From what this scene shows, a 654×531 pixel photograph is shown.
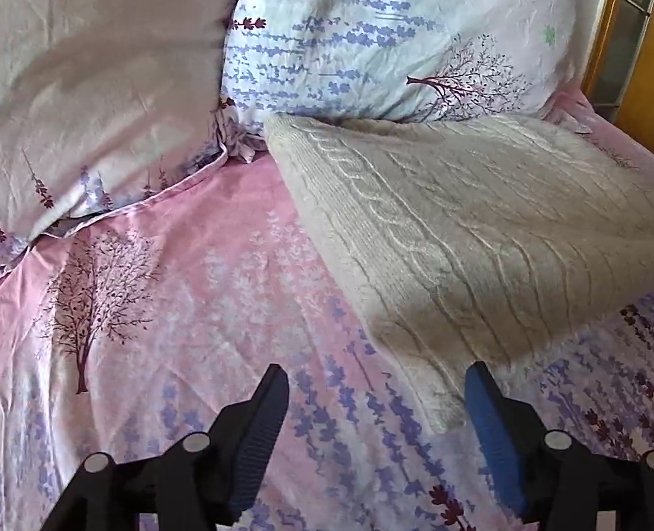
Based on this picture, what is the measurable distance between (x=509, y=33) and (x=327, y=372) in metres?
0.320

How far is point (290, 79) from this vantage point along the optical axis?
24.5 centimetres

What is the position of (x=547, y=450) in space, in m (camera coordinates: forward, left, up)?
(0.061, -0.047, -0.041)

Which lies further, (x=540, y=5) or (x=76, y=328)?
(x=540, y=5)

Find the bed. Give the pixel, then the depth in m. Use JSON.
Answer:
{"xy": [128, 418], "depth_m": 0.146}

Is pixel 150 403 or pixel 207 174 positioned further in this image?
pixel 207 174

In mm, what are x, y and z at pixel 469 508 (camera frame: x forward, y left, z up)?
(118, -56, -102)

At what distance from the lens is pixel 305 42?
22.9cm

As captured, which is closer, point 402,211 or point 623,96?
point 402,211

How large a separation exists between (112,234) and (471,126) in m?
0.319

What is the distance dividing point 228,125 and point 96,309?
0.560 feet

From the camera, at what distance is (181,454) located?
0.069 meters

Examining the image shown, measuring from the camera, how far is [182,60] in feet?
0.721

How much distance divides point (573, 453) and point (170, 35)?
303 mm

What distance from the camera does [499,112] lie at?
304mm

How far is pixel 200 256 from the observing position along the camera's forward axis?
0.221 meters

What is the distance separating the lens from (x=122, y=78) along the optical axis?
192mm

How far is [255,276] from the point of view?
0.208 meters
